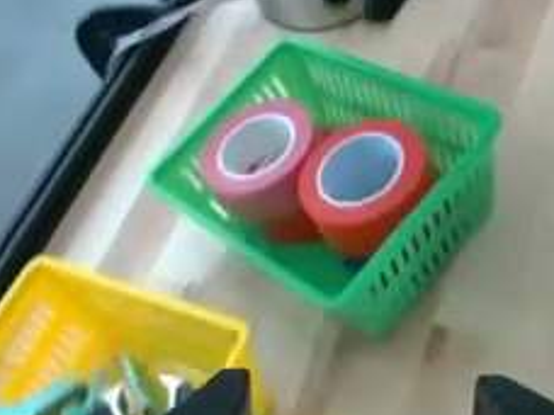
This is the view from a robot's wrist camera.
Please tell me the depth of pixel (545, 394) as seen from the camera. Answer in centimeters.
About 30 cm.
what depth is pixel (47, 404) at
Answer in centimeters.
It's roughly 39 cm from the lens.
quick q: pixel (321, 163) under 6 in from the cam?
no
